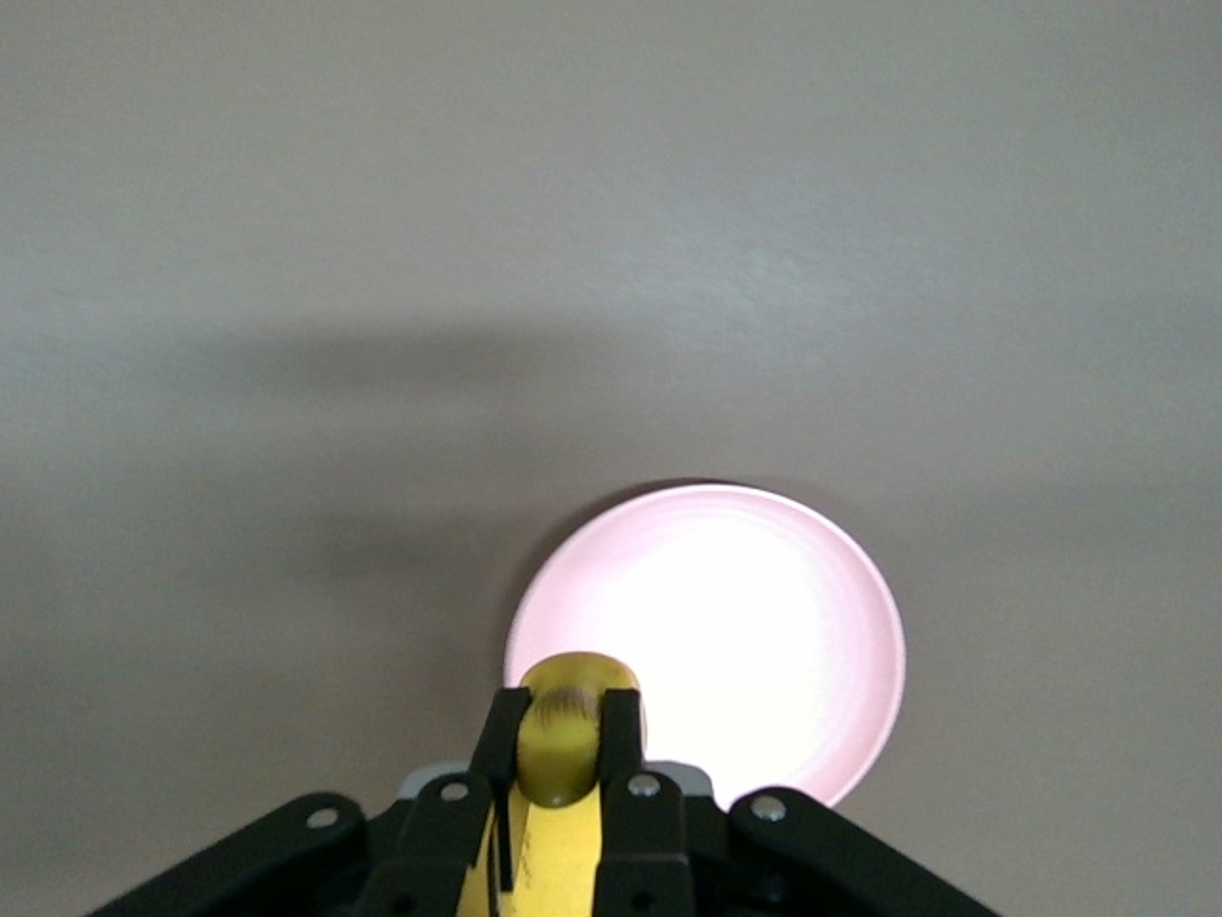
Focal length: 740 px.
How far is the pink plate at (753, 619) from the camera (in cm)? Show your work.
True size: about 18.9 cm
Opposite edges: (564, 543), (891, 727)
Size in the image = sqrt((891 - 564)^2 + (727 - 543)^2) = 375 px
Distance from the camera = focal length * true size / size in the image = 740 * 18.9 / 375 = 37.3 cm
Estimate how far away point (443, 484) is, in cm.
36.7
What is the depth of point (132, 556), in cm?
36.8
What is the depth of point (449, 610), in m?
0.378
